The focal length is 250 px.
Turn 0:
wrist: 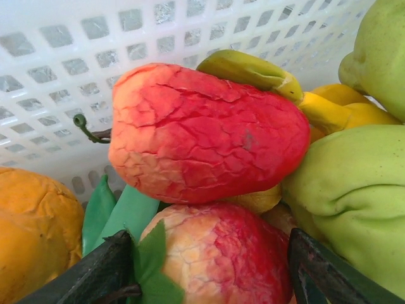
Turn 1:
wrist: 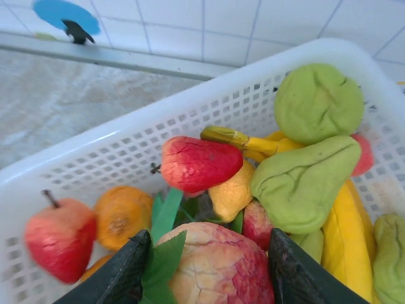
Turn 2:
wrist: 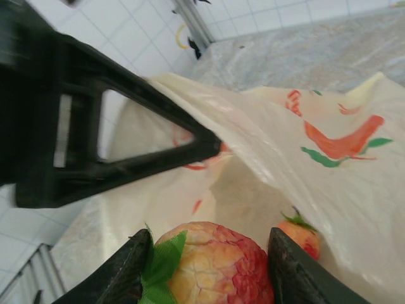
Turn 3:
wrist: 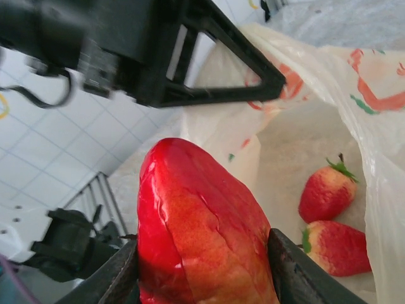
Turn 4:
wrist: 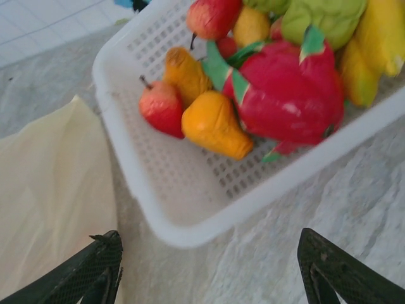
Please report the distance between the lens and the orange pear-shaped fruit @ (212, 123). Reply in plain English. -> Roughly 251 mm from the viewpoint.
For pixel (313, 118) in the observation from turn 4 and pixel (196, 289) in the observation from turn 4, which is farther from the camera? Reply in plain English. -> I'd go with pixel (196, 289) in the observation from turn 4.
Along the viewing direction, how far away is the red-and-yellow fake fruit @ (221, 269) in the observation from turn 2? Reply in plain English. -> That's 71 mm.
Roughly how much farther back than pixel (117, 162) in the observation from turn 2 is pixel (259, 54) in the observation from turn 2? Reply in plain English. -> 464 mm farther.
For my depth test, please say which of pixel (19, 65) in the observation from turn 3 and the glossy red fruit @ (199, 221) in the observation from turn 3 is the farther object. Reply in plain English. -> I'd go with pixel (19, 65) in the observation from turn 3.
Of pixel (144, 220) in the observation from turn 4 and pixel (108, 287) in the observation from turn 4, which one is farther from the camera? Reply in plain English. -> Pixel (144, 220) in the observation from turn 4, I'd say.
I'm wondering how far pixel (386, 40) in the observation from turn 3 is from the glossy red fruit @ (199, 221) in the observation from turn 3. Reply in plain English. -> approx 517 mm
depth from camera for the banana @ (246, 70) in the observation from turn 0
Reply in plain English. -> Somewhere near 91 mm.
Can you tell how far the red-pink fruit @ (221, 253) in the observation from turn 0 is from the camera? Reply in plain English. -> 73 mm or so.
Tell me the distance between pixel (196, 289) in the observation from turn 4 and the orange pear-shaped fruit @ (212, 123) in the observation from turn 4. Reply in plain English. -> Close to 177 mm.
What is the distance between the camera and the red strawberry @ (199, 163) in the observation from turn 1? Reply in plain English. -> 203 mm from the camera.
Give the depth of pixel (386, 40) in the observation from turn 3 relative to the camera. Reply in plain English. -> Around 422 mm.
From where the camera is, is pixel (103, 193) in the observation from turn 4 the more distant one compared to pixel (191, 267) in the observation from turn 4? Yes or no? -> Yes.
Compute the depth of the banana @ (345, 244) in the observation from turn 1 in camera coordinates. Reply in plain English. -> Around 195 mm.
